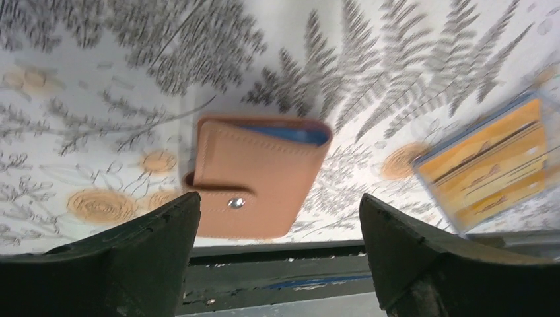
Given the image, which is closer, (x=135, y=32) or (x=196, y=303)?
(x=135, y=32)

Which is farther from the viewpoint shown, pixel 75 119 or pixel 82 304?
pixel 75 119

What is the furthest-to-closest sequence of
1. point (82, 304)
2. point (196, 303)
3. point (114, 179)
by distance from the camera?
point (196, 303)
point (114, 179)
point (82, 304)

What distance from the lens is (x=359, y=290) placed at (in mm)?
412

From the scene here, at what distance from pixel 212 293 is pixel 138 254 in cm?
25.3

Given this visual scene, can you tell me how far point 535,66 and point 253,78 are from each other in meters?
0.173

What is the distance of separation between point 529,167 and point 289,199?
8.54 inches

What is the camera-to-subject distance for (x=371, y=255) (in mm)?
125

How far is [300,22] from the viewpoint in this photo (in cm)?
12.5

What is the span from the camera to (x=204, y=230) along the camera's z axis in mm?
197

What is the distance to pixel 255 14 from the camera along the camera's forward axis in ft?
0.390

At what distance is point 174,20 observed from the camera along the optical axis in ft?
0.374

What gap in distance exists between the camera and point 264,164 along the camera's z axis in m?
0.159

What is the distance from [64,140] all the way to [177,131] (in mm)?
55

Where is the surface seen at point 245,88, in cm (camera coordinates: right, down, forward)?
(-1.8, -3.7, 14.3)

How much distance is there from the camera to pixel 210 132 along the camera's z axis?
0.141 meters

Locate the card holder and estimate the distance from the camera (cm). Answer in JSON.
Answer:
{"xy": [254, 178], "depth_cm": 16.7}

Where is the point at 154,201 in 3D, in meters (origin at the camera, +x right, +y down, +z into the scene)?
(-0.084, 0.027, 0.189)
